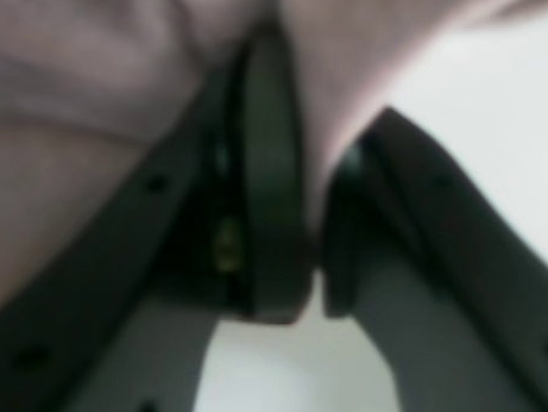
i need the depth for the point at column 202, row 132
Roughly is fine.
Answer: The point at column 202, row 132 sits about 10cm away.
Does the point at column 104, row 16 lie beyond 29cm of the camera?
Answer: No
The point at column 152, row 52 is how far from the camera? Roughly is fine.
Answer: It's 12cm away.
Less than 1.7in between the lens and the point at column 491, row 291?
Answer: No
